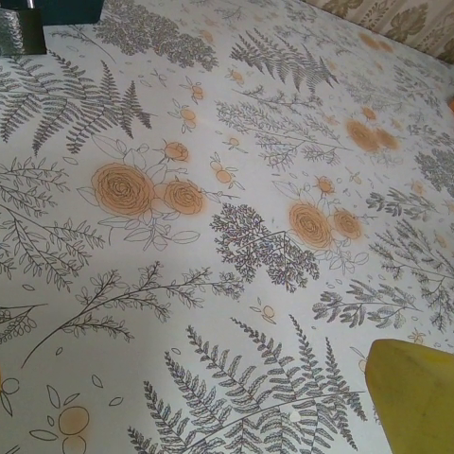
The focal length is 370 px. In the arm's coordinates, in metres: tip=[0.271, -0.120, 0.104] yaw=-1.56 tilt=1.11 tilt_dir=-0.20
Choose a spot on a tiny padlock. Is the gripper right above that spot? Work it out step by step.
Tiny padlock: at (18, 35)
Spot straight below the gripper: (100, 414)
Gap right in the picture ≈ -0.085 m
Gap up in the picture ≈ 0.213 m
Picture right, in the arm's axes = (cos(yaw), sin(yaw)) = (cos(-1.56), sin(-1.56)) = (0.011, -1.000)
Picture up, in the arm's axes = (-sin(yaw), cos(yaw)) = (1.000, 0.011)
Move = gap right × picture right + gap up × picture up = -0.085 × (0.011, -1.000) + 0.213 × (1.000, 0.011) = (0.212, 0.087) m
Target = tip + move = (0.271, -0.120) + (0.212, 0.087) = (0.483, -0.033) m
Distance to move = √(0.212² + 0.087²) = 0.229 m
Lined up (within 0.02 m)? 0.229 ≥ 0.02, so no
